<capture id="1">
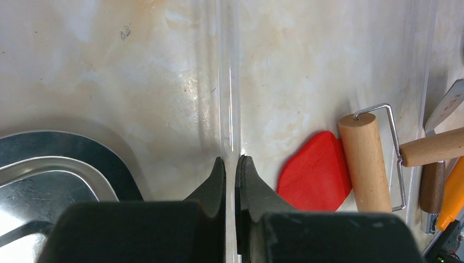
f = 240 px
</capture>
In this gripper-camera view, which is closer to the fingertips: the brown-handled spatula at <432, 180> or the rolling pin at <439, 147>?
The rolling pin.

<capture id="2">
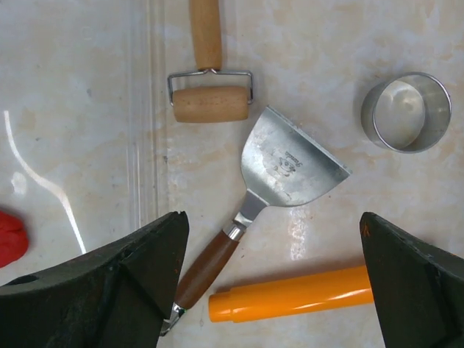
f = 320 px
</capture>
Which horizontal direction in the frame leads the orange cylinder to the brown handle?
Left.

